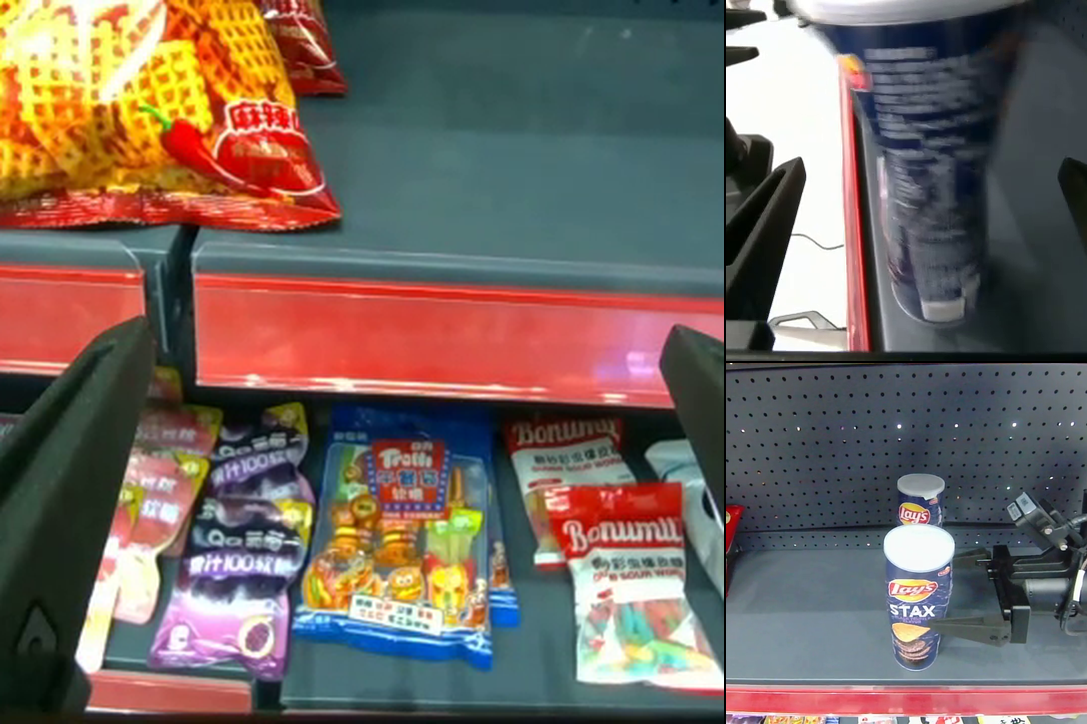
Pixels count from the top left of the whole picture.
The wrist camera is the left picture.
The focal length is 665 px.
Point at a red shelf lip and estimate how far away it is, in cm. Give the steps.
Location: (527, 320)
Endpoints: (598, 404), (604, 293)
Span in pixels = √((604 - 598)² + (404 - 293)²) = 111 px
True span ≈ 3.5 cm
Distance from the camera = focal length · true span / span in pixels = 665 · 3.5 / 111 = 21.0 cm
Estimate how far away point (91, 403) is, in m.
0.096
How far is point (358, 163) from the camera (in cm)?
25.2
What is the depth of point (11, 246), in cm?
20.8
